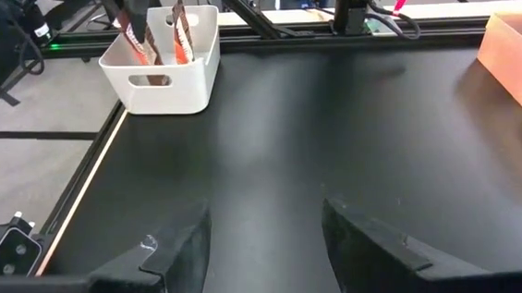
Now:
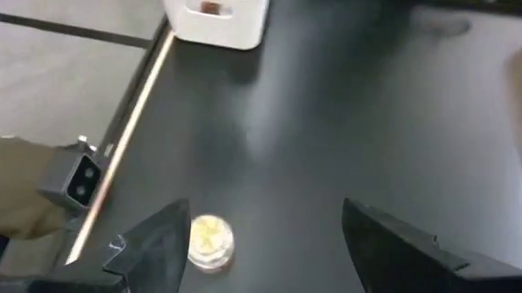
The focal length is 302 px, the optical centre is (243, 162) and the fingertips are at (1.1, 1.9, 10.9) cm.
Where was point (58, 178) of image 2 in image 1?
out of view
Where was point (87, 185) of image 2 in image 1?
[17, 262]
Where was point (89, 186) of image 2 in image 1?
[20, 261]
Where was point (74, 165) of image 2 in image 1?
[0, 241]
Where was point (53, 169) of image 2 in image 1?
out of view
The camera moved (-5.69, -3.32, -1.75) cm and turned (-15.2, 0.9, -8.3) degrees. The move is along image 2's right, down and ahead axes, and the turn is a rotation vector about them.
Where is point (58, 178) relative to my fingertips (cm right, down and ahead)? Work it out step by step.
Match in image 1: out of view, so can't triangulate
Estimated depth ≈ 25.3 cm
Right of the camera ≈ -15.7 cm
Down from the camera ≈ 1.4 cm
Offset = (right, down, depth) - fingertips = (-15.7, 1.4, 25.3) - (1.1, 1.9, 10.9) = (-16.8, -0.5, 14.4) cm
Between the fingers? no
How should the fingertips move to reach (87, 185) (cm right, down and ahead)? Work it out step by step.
Match in image 1: (17, 262)
Lens distortion: small
Corrected for the turn = (17, 262) rotated by (15.2, -0.9, 8.3) degrees = (12, 147)
Shift in x = 12 - 87 = -75 px
Pixels from centre = 12 - 243 = -231 px
Depth = (focal length · move right - pixels from centre · move ahead) / shift = (302 · (-5.69) - (-231) · (-1.75)) / (-75) = (-1718.38 - 404.25) / (-75) = -2122.63 / (-75) = 28.3 cm
Right of the camera ≈ -14.8 cm
Down from the camera ≈ 2.1 cm
Offset = (right, down, depth) - fingertips = (-14.8, 2.1, 28.3) - (1.1, 1.9, 10.9) = (-15.9, 0.2, 17.4) cm
Between the fingers? no
